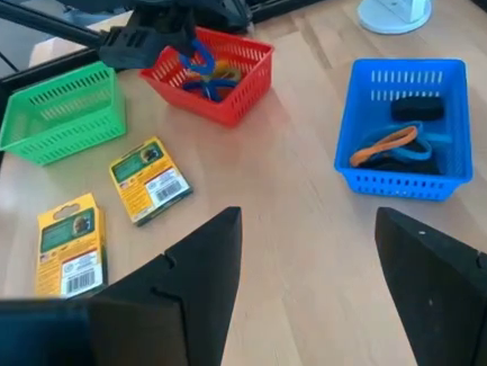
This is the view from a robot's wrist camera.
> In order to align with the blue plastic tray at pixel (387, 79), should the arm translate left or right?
Right
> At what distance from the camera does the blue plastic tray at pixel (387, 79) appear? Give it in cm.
41.1 centimetres
